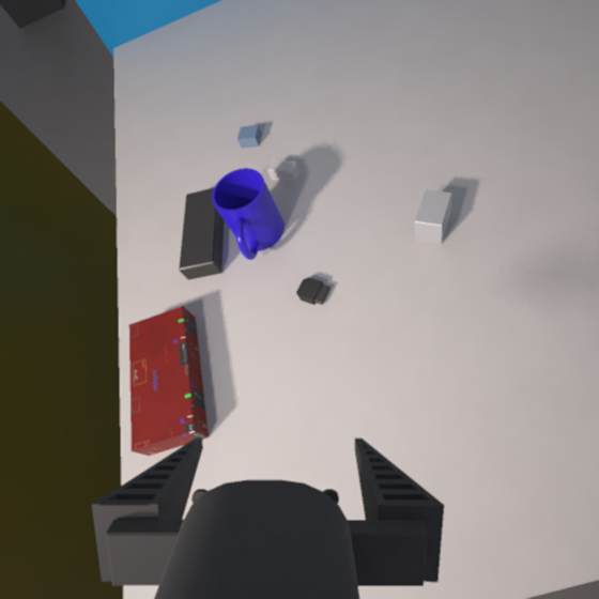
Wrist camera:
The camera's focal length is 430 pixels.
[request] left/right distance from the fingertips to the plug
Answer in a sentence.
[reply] It comes to 2.2 centimeters right.
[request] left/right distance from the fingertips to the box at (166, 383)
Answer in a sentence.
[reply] It comes to 13.8 centimeters left.
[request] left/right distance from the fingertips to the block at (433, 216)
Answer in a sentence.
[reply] It comes to 15.4 centimeters right.
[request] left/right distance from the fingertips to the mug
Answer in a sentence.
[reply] It comes to 4.8 centimeters left.
